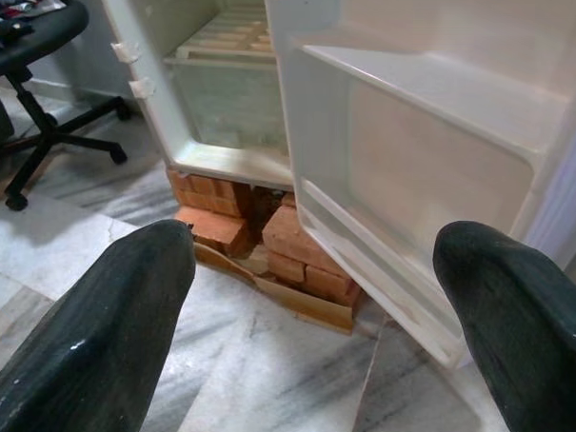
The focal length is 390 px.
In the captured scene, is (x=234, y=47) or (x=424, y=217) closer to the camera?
(x=424, y=217)

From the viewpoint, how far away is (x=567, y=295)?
0.063m

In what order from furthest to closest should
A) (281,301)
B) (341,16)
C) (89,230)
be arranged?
(89,230) → (281,301) → (341,16)

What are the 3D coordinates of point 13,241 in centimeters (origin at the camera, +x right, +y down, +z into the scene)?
(-83.9, 7.7, 120.3)

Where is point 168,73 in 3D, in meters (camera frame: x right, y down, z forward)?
(-0.263, -0.313, 0.861)

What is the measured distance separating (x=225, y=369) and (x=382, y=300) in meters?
0.427

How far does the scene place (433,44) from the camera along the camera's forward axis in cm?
35.9

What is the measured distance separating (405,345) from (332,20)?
2.150ft

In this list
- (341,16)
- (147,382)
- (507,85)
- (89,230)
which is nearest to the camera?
(147,382)

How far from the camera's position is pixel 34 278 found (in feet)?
3.564

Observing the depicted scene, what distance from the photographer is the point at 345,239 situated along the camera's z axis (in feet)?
2.033

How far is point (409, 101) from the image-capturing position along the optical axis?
36.5 cm

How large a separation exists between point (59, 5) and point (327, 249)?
3.644ft

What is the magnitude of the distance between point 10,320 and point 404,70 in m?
1.107

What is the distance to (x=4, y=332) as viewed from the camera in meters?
0.975

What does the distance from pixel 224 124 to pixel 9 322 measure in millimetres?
741

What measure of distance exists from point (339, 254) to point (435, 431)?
1.260ft

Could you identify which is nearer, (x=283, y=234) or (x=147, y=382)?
(x=147, y=382)

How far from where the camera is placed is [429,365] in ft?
2.554

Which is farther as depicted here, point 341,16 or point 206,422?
point 206,422

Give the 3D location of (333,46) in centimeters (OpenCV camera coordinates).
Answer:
(5.1, -18.8, 43.1)

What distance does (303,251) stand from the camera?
806mm

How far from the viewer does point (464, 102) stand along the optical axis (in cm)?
32.9
